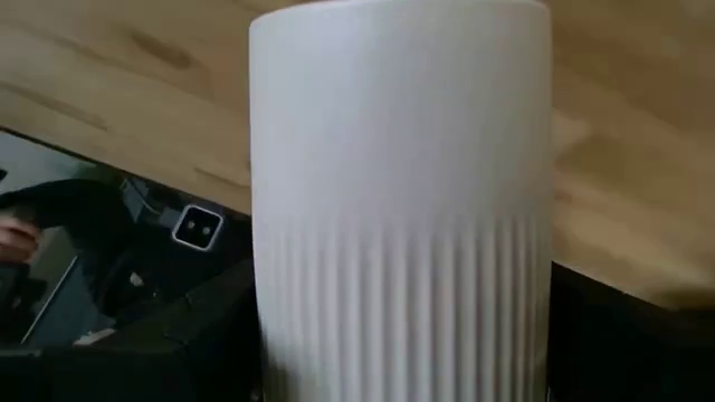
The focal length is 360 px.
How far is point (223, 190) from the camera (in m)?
0.338
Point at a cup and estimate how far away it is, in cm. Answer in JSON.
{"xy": [403, 223], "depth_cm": 6.0}
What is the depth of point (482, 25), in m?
0.059
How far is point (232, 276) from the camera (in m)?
0.084
